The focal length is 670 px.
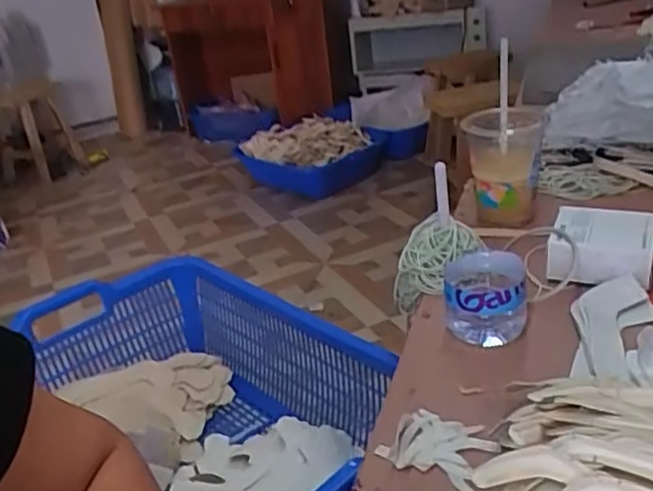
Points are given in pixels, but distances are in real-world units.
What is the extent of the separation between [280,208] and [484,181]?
208.8 centimetres

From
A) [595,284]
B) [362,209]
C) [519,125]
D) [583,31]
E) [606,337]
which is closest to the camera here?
[606,337]

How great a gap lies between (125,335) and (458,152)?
208.4 centimetres

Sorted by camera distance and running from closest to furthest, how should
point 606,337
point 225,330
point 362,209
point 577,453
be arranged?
point 577,453, point 606,337, point 225,330, point 362,209

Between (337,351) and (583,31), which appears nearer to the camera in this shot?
(337,351)

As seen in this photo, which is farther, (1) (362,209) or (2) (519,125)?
(1) (362,209)

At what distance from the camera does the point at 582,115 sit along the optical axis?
0.89m

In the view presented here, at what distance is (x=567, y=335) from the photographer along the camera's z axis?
57.7 centimetres

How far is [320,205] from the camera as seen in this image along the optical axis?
8.917 feet

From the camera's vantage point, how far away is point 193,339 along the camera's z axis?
1.00 metres

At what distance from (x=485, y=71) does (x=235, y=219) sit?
45.18 inches

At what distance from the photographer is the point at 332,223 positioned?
269.1 cm

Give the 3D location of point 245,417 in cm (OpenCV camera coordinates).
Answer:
(-10.9, 23.3, 90.2)

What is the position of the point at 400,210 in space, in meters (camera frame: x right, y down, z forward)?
(0.297, -0.141, 2.674)

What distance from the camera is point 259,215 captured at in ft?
9.17

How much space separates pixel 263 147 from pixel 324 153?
0.34m

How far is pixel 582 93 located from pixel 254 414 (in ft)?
1.95

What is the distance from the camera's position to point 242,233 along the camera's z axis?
8.624ft

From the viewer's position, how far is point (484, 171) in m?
0.79

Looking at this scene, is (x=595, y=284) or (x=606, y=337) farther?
(x=595, y=284)

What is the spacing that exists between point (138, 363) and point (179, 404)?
0.10 m

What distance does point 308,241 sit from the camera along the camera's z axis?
8.246ft

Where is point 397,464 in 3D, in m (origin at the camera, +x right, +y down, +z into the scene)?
(0.050, 0.154, 0.468)
